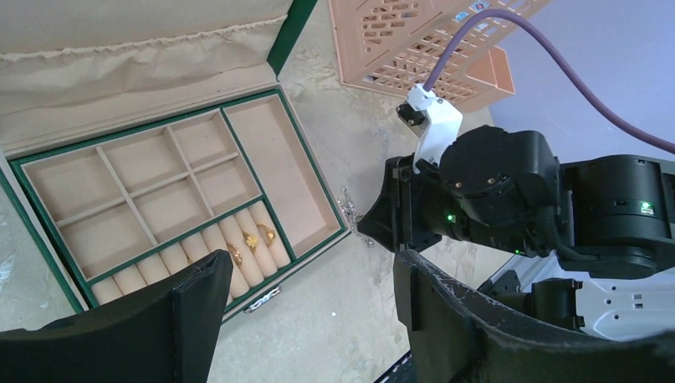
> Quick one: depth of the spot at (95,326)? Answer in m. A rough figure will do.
Roughly 0.07 meters.
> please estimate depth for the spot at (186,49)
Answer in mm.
The camera is 260 millimeters from the spot at (186,49).
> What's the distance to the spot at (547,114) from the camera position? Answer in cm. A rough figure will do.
About 71 centimeters from the camera.
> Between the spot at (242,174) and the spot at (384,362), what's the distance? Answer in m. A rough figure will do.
Just about 0.29 meters.
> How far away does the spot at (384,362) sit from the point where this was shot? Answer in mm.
I'd say 436 millimeters.
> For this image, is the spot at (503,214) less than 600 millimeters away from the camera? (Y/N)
Y
